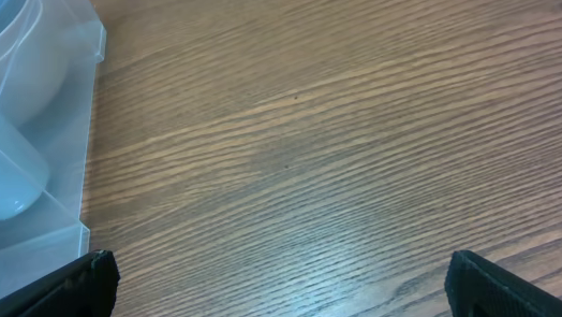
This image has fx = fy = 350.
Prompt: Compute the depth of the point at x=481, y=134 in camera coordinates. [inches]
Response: 9.2 in

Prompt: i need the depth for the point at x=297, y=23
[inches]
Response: 13.4 in

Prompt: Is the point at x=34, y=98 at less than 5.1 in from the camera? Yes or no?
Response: no

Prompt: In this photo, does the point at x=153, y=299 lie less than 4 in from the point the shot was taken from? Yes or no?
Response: no

